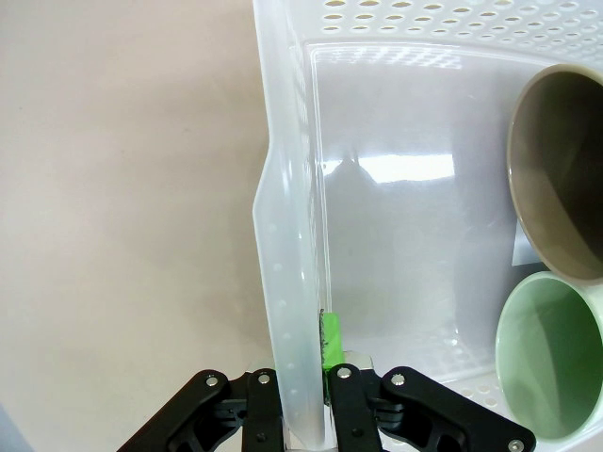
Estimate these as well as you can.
1. Tell me the distance from the camera to the point at (150, 107). A rough figure will do.
6in
2. Who is nearer to the camera, the point at (221, 24) or the point at (238, 324)?
the point at (221, 24)
3. How far apart are the point at (18, 339) and the point at (29, 44) in real space, point to point? A rough figure will do.
7in
4. What depth would a depth sensor at the camera report for the point at (72, 79)? A rough figure will do.
5in
